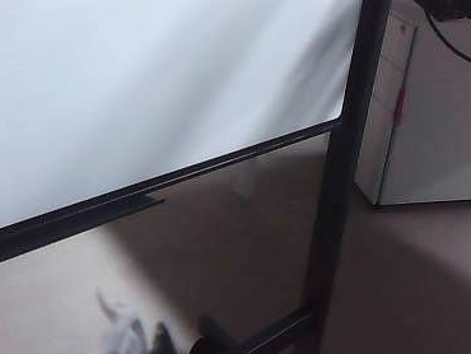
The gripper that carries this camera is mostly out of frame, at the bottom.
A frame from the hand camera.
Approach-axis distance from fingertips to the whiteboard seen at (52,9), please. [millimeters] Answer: 366 mm from the fingertips.
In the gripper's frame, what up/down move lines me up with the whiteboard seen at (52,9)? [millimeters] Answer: Shift 67 mm down.
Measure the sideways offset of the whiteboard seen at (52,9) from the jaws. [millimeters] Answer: 109 mm to the left or so.
